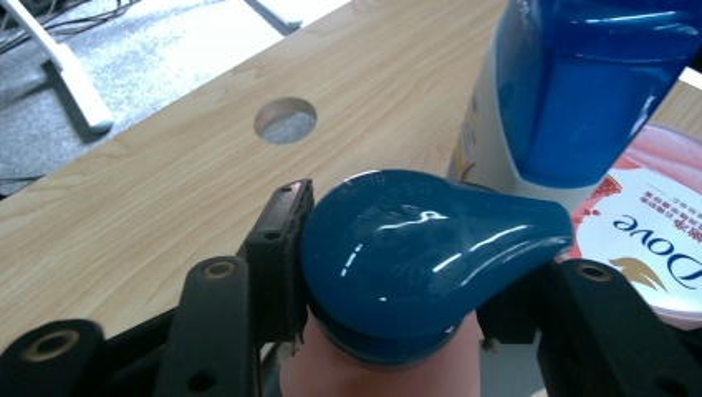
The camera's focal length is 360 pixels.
Q1. the camera and pixel (375, 126) less than 60 centimetres apart?
A1. Yes

Q2. Which is farther from the spot the photo was taken from, pixel (563, 60) or pixel (81, 184)?
A2. Pixel (81, 184)

Q3. how far pixel (375, 126) from pixel (492, 379)
A3. 18.2 centimetres

Q4. How far away from the viewer does pixel (48, 194) sit?
A4. 26.1 centimetres

Q5. How far is pixel (573, 209) from me, looking through this camera?
A5. 8.5 centimetres

